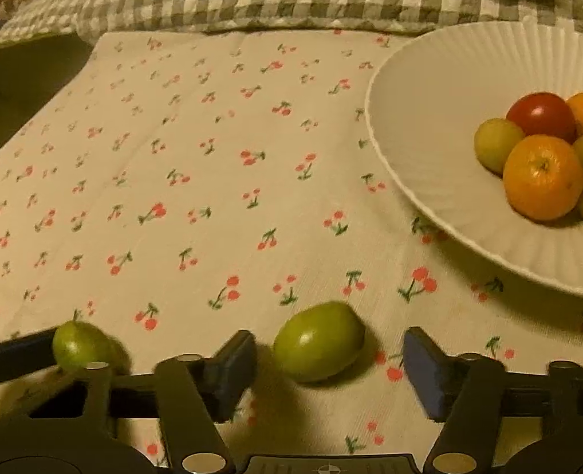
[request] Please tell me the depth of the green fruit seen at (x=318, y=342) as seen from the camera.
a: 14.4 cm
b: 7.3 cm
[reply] a
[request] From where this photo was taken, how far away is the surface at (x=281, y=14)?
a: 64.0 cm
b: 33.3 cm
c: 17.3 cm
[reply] b
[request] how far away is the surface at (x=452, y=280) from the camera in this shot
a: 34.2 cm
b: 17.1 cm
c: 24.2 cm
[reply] b
